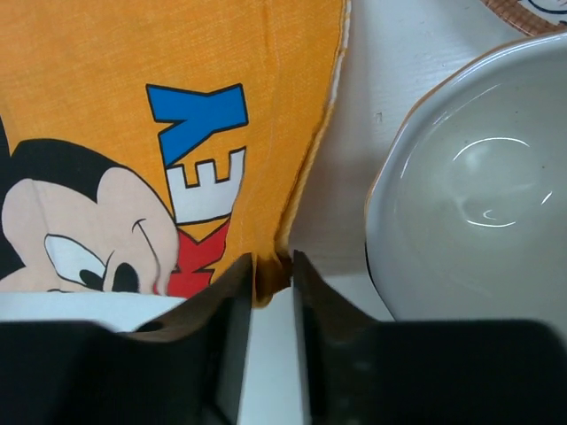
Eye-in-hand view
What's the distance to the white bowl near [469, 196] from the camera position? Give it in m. Approx. 0.168 m
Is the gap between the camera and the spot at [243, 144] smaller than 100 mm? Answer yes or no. No
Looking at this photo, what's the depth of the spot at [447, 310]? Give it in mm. Approx. 171 mm
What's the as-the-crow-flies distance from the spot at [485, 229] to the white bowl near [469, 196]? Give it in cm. Approx. 1.9 cm
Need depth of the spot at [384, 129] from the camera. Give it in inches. Approx. 7.3 in
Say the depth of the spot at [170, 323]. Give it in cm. Approx. 7.7 cm
